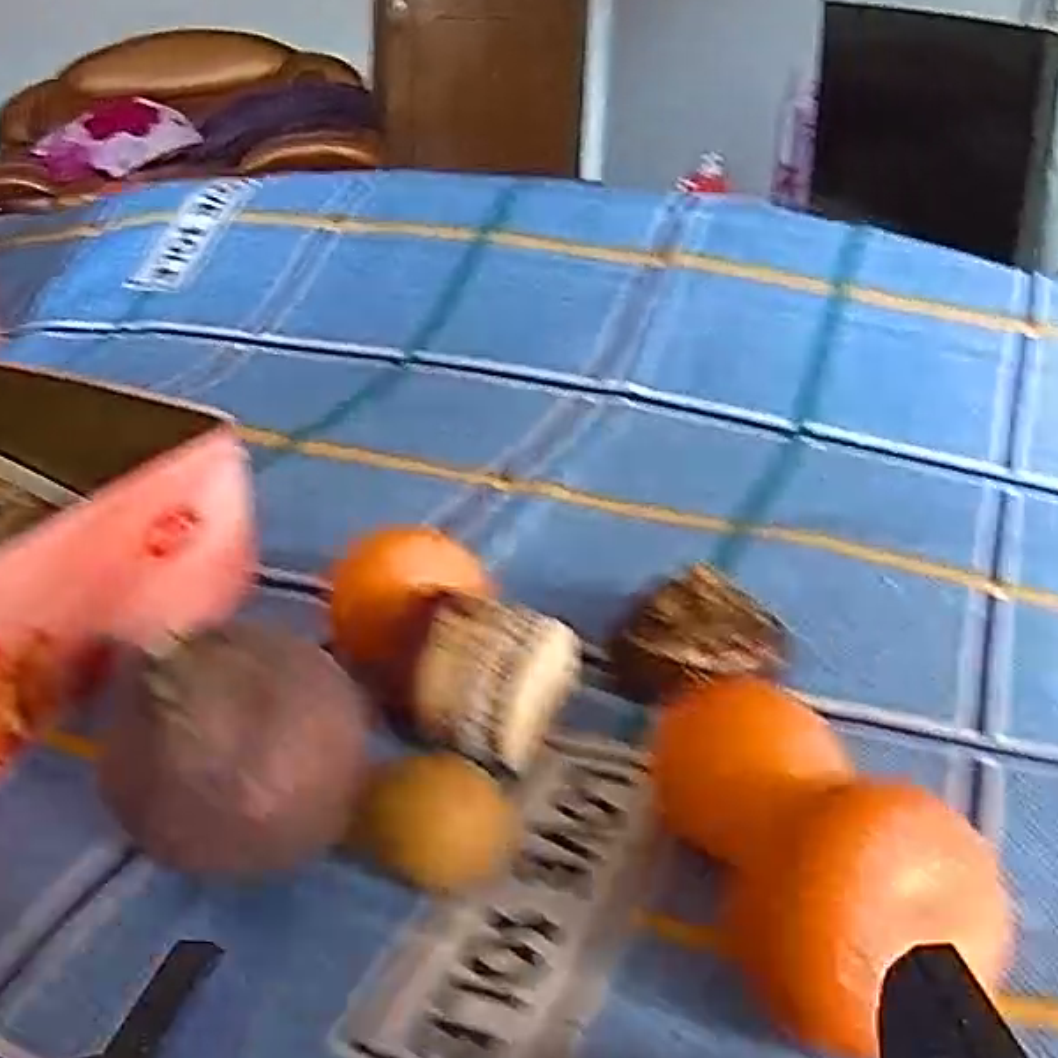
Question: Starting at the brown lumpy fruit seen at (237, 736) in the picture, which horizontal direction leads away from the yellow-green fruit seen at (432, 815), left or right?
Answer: left

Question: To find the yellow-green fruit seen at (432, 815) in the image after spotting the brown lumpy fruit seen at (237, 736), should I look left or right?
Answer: right

